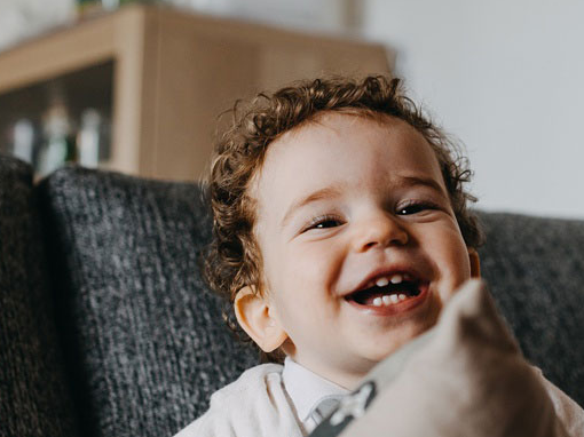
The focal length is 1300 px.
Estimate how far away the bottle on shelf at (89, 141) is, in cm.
277.5
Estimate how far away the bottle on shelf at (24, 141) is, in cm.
300.2
